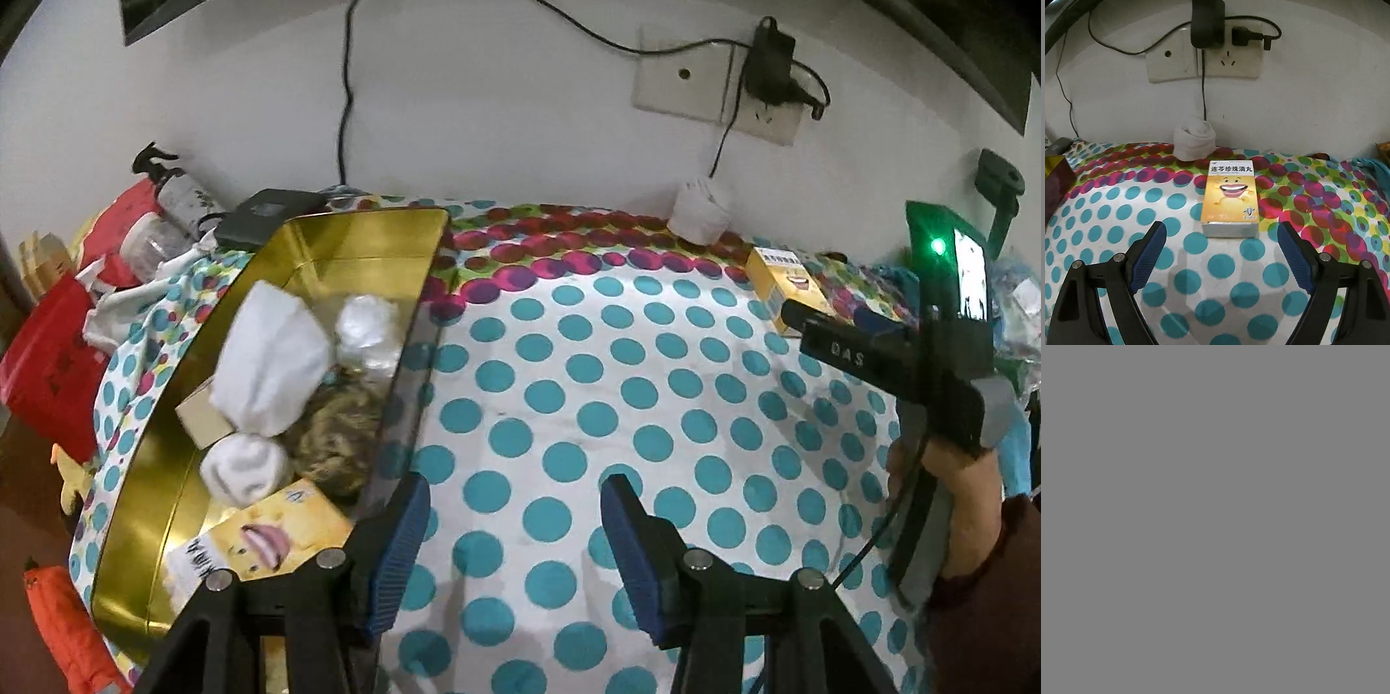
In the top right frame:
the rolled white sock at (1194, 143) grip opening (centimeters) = 7
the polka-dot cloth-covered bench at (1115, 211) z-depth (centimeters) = 18
